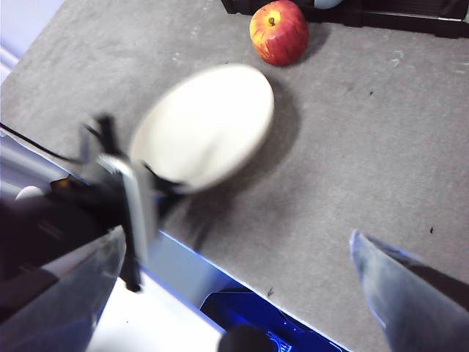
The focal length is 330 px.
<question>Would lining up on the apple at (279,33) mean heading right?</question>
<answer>yes</answer>
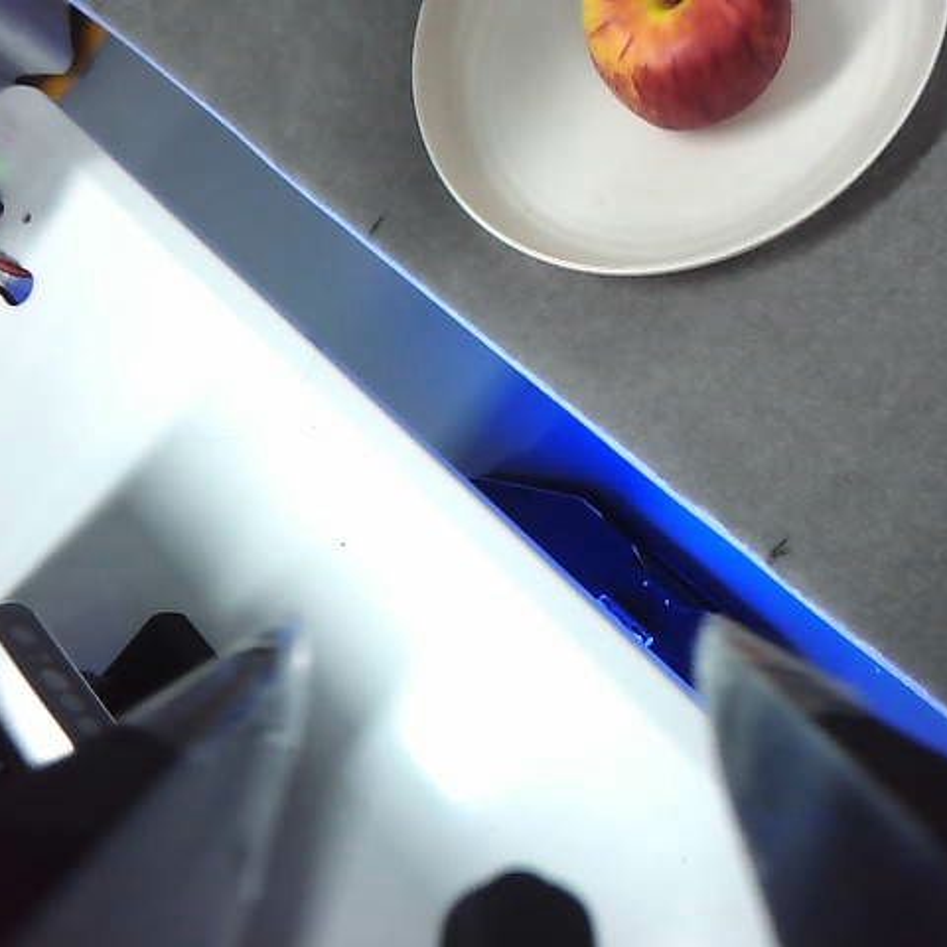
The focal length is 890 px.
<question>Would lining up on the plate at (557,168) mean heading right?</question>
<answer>yes</answer>
